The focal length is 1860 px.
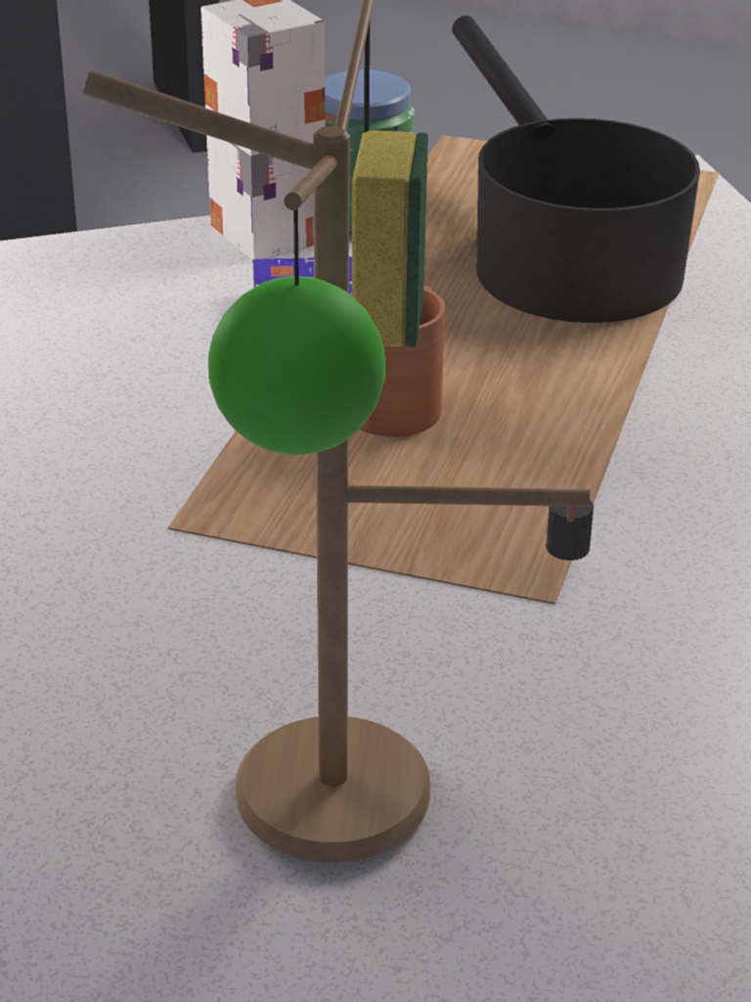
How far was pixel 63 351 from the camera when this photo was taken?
1376mm

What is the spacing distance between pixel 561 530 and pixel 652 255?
0.563 metres

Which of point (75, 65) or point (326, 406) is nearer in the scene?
point (326, 406)

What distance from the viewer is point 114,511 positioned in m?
1.207

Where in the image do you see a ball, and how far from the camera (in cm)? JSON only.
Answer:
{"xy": [296, 366], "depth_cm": 66.7}

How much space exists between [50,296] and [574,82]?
2469mm

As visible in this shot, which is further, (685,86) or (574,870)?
(685,86)

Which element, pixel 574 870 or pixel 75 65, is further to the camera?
pixel 75 65

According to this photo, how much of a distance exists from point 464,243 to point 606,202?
12.2cm

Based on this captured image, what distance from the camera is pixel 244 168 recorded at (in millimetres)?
1460

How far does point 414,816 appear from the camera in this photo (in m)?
0.962

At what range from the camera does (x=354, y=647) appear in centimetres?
109.5

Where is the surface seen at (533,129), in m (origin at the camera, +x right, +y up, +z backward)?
(0.127, 0.297, -1.493)

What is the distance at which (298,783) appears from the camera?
97.9 centimetres

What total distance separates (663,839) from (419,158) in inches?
14.62

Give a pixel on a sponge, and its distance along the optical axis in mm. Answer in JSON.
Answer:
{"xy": [390, 232], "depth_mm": 930}

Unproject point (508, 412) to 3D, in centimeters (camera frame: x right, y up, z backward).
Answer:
(9.3, 6.2, -130.9)

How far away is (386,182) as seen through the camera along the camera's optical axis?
915 millimetres

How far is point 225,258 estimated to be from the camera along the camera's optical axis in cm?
150.1
